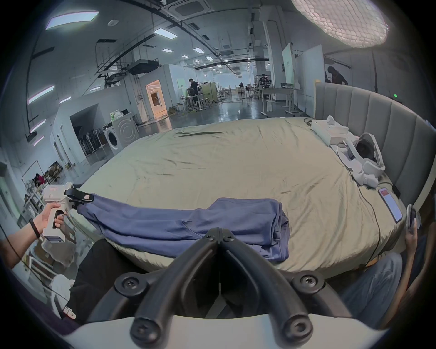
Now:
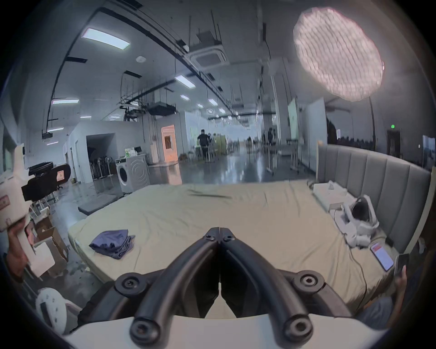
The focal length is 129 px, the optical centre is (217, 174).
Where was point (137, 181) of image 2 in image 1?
[127, 141]
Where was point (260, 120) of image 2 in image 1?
[252, 67]
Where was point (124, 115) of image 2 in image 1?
[104, 83]
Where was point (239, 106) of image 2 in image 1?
[228, 53]
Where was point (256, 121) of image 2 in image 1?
[247, 67]
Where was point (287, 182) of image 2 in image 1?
[283, 118]
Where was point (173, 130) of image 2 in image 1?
[159, 85]
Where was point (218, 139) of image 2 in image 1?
[207, 87]
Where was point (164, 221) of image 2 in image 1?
[151, 164]
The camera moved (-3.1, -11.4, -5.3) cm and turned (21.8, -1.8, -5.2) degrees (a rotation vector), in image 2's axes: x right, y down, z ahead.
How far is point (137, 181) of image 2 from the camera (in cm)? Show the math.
Match in image 1: (127, 141)
Lens distortion: too large to triangulate
Depth ≈ 258.3 cm
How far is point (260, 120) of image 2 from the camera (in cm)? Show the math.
Match in image 1: (252, 67)
Lens distortion: too large to triangulate
Depth ≈ 662.3 cm
